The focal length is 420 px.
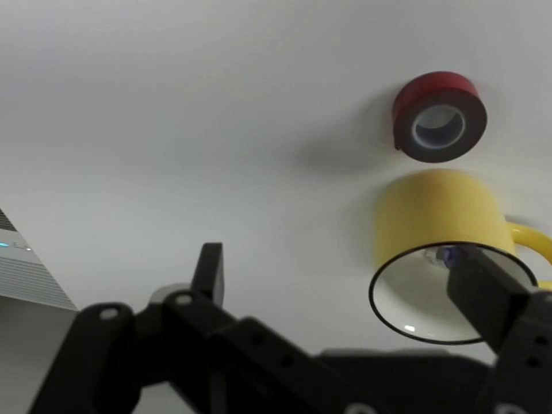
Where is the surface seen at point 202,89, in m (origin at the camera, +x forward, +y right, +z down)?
(0.297, -0.052, -0.083)

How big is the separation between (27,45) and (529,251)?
1.341ft

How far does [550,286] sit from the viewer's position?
267mm

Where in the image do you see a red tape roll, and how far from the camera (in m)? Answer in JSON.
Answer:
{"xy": [435, 87], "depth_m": 0.251}

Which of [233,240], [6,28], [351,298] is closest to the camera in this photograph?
[6,28]

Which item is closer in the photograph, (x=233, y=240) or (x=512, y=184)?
(x=512, y=184)

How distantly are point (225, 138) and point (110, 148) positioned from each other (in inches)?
3.97

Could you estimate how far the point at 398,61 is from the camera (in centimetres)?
26.6

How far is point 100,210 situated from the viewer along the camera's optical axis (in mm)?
392

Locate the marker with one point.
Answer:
(445,256)

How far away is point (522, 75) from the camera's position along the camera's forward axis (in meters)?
0.260

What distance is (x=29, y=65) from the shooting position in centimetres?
30.5

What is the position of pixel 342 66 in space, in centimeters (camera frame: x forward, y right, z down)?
(27.2, 4.3, -9.0)

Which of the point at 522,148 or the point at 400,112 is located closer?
the point at 400,112

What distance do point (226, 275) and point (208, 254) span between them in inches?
11.19

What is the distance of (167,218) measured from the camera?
1.262ft

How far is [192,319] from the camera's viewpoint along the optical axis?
0.106 meters

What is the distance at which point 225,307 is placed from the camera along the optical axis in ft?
1.496
